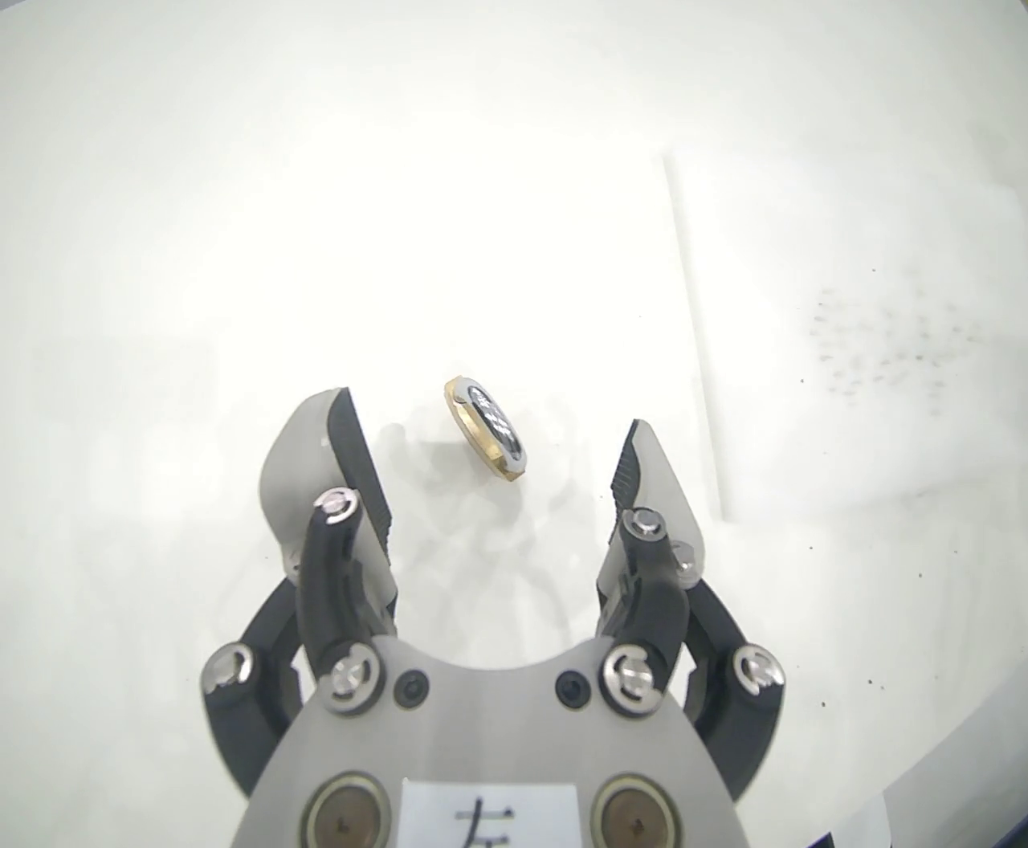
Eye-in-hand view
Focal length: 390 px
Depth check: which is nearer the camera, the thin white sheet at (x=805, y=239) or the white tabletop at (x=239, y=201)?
the white tabletop

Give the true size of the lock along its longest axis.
about 4.5 centimetres

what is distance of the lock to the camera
about 14.5 centimetres

